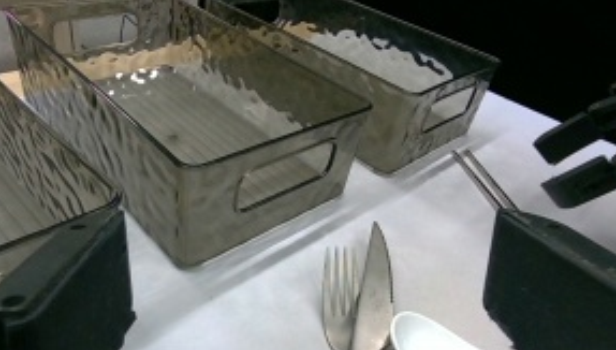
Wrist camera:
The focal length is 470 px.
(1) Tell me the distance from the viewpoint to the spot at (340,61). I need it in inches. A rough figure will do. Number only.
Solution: 15
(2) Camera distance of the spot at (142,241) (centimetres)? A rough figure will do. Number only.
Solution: 28
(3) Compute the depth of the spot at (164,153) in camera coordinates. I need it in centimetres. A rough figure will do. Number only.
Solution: 24
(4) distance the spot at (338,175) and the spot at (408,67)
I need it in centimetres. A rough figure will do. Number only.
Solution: 21
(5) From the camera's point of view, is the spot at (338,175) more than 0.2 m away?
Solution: yes
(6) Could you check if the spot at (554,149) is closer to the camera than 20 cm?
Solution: no
